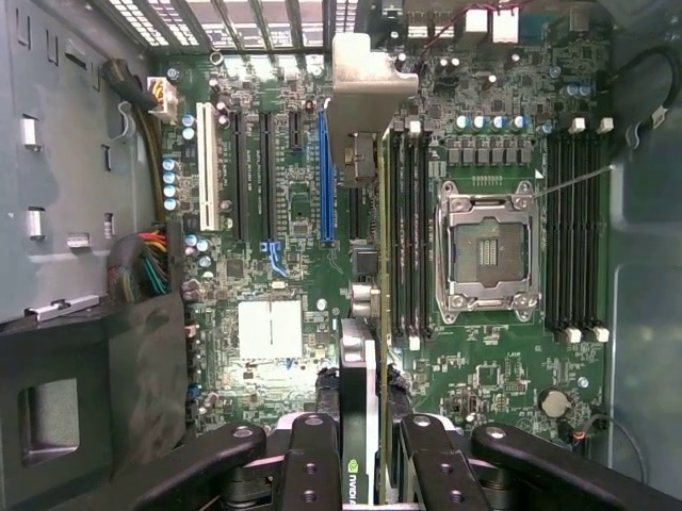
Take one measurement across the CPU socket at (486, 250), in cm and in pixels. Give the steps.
Real size ≈ 8.4 cm
Edge pixels: (486, 195), (486, 310)
Size in pixels = 310 - 195 = 115 px
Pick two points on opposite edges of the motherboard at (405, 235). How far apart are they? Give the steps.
Real size ≈ 31.9 cm
Edge pixels: (185, 242), (607, 230)
Size in pixels = √((607 - 185)² + (242 - 230)²) = 422 px
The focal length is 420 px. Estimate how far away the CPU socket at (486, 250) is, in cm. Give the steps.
Distance = focal length · real size / size in pixels = 420 · 8.4 / 115 = 30.7 cm
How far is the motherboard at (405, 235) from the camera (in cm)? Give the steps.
Distance = focal length · real size / size in pixels = 420 · 31.9 / 422 = 31.7 cm
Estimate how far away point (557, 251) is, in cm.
30.7
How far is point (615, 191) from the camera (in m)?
0.304
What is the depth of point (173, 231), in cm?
31.7
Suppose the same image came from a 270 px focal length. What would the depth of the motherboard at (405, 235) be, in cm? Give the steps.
Distance = focal length · real size / size in pixels = 270 · 31.9 / 422 = 20.4 cm
